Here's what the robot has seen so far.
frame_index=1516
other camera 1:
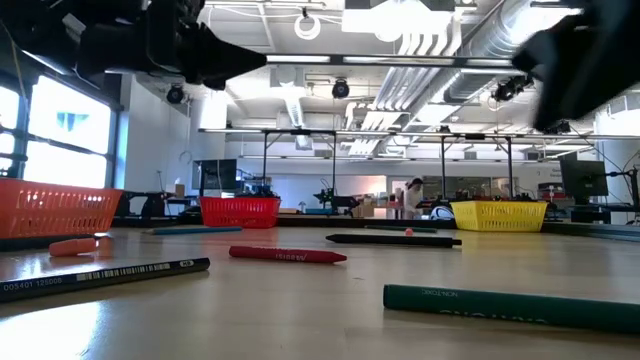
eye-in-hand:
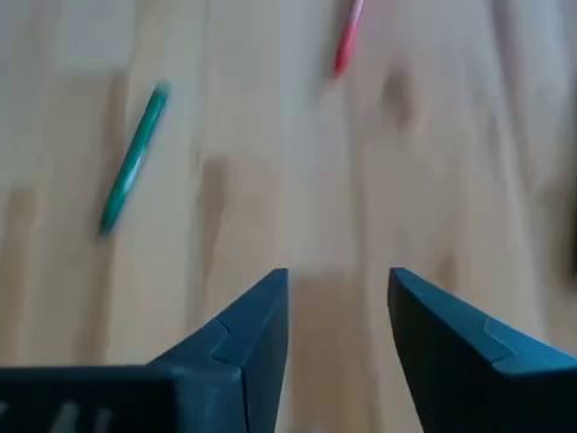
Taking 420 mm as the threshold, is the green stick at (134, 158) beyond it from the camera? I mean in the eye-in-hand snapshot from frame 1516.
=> no
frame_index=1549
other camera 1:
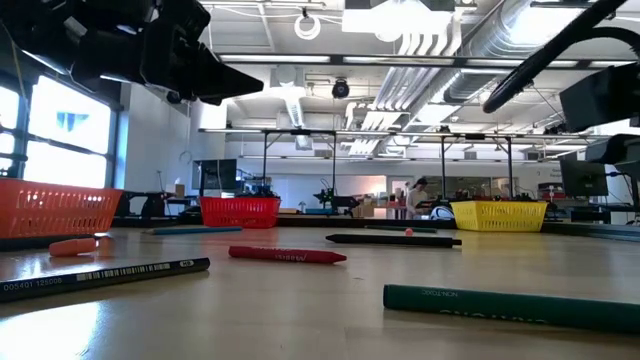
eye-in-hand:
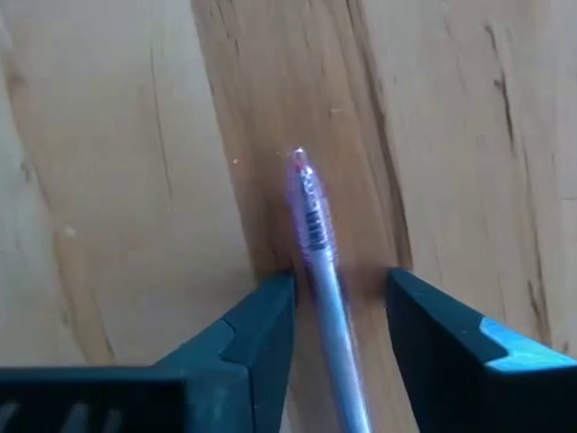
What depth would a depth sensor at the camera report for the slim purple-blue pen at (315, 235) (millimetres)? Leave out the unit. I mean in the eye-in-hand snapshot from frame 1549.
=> 96
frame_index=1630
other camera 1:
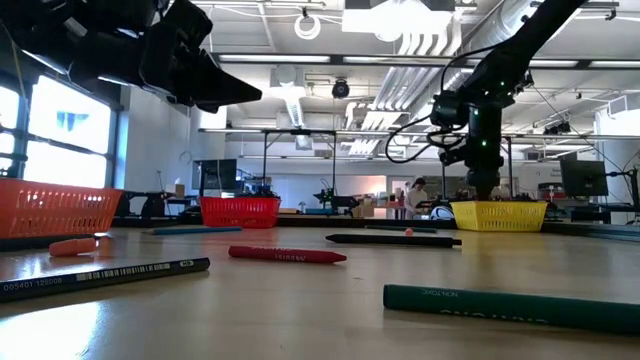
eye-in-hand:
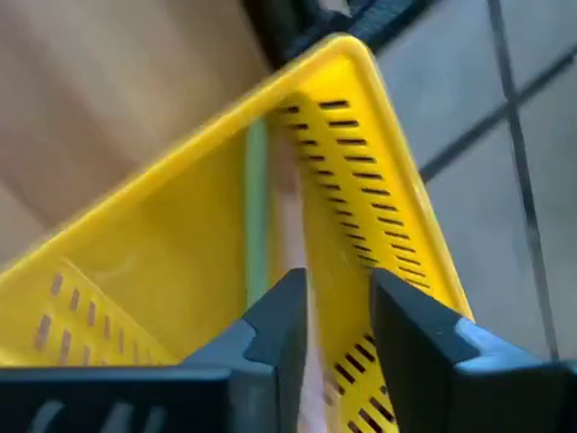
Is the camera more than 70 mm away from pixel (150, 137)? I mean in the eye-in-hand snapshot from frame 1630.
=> yes
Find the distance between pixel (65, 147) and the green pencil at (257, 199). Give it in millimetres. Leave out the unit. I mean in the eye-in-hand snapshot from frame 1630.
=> 69
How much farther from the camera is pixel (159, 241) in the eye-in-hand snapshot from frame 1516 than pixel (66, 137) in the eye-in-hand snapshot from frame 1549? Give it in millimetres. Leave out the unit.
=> 107
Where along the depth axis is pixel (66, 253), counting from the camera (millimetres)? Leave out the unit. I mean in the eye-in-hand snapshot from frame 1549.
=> 100
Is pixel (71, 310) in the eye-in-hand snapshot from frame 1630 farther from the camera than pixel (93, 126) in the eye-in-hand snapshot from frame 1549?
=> yes
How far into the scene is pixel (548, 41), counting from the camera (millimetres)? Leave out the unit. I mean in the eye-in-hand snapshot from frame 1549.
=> 90
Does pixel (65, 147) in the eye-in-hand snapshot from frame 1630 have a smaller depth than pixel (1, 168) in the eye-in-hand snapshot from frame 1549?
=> no
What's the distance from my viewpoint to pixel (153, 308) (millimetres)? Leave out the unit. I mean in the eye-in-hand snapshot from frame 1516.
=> 193
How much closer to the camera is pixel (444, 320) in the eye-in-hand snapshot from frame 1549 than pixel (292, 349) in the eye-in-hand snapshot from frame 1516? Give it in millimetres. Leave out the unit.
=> 117
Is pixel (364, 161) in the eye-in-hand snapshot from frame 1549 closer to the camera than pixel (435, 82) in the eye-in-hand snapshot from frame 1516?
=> yes
